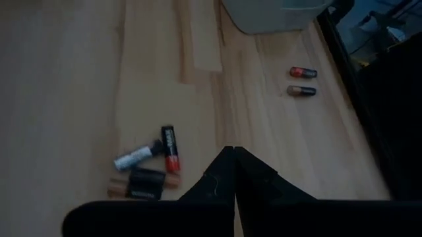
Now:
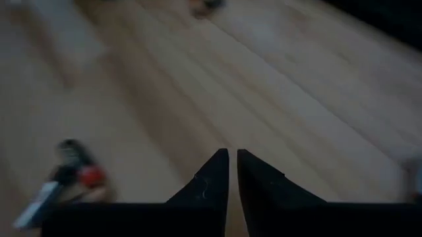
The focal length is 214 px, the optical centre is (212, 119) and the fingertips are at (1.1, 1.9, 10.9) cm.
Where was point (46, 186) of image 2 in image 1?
[141, 150]
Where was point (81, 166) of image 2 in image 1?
[171, 150]
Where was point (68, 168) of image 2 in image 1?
[163, 147]
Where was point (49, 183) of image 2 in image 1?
[145, 149]
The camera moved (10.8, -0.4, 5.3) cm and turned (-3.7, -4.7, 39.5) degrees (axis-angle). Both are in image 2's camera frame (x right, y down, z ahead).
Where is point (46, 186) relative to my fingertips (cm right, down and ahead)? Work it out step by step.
Same point in image 1: (141, 150)
Lens distortion: small
With the camera's turn undone = (141, 150) rotated by (3.7, 4.7, -39.5) degrees = (189, 168)
Shift in x = 189 - 46 = 143 px
Pixels from centre = 189 - 212 = -23 px
Depth = (focal length * move right - pixels from centre * move ahead) / shift = (214 * 10.8 - (-23) * 5.3) / 143 = (2311.2 - (-121.9)) / 143 = 2433.1 / 143 = 17.0 cm
Right of the camera ~ -13.4 cm
Down from the camera ~ 5.4 cm
Offset = (right, down, depth) - fingertips = (-13.4, 5.4, 17.0) - (1.1, 1.9, 10.9) = (-14.5, 3.5, 6.1) cm
Is that point where the fingertips would close? no
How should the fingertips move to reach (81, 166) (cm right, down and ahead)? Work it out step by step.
Same point in image 1: (171, 150)
Lens distortion: small
With the camera's turn undone = (171, 150) rotated by (3.7, 4.7, -39.5) degrees = (212, 150)
Shift in x = 212 - 81 = 131 px
Pixels from centre = 212 - 212 = 0 px
Depth = (focal length * move right - pixels from centre * move ahead) / shift = (214 * 10.8 - 0 * 5.3) / 131 = (2311.2 - 0) / 131 = 2311.2 / 131 = 17.6 cm
Right of the camera = (x - centre x) * depth / focal length = (81 - 212) * 17.6 / 214 = -10.8 cm
Down from the camera = (y - centre y) * depth / focal length = (166 - 119) * 17.6 / 214 = 3.9 cm
Offset = (right, down, depth) - fingertips = (-10.8, 3.9, 17.6) - (1.1, 1.9, 10.9) = (-11.9, 2.0, 6.7) cm
Is that point where the fingertips would close? no
